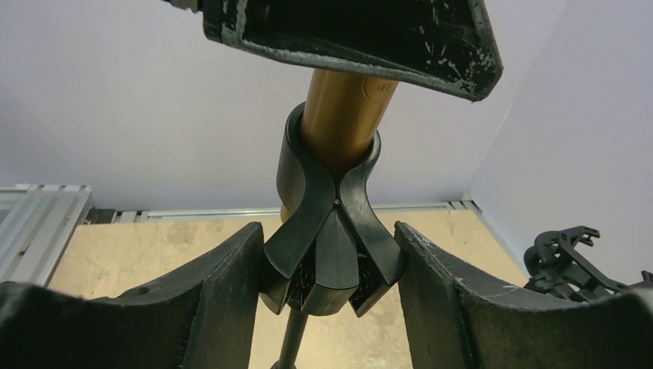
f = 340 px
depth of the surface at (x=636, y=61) About 0.438m.
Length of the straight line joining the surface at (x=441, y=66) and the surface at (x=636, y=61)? That's roughly 0.518m.
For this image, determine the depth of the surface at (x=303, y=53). Maybe 0.091m.
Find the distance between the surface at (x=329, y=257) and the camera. 0.114m, roughly.
